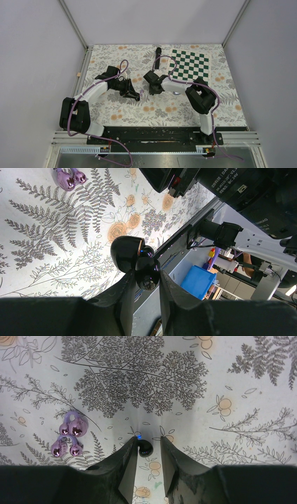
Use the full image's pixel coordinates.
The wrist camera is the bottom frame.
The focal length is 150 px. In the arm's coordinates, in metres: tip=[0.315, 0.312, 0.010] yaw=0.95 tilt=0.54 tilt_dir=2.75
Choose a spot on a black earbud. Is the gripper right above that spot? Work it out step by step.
Black earbud: pixel (145, 447)
Going straight down, the gripper lands at: (150, 437)
Error right in the picture ≈ -0.005 m
Error up in the picture ≈ -0.011 m
Picture right, in the arm's axes = (cos(yaw), sin(yaw)) = (cos(0.95), sin(0.95)) = (0.582, 0.813)
Picture up, in the arm's axes = (-sin(yaw), cos(yaw)) = (-0.813, 0.582)
Move = error right × picture right + error up × picture up = -0.005 × (0.582, 0.813) + (-0.011) × (-0.813, 0.582) = (0.006, -0.010) m
Goal = tip + move = (0.315, 0.312) + (0.006, -0.010) = (0.321, 0.302) m
Length of the move = √(0.006² + (-0.010)²) = 0.012 m
Lined up (within 0.02 m)? 0.012 < 0.02, so yes
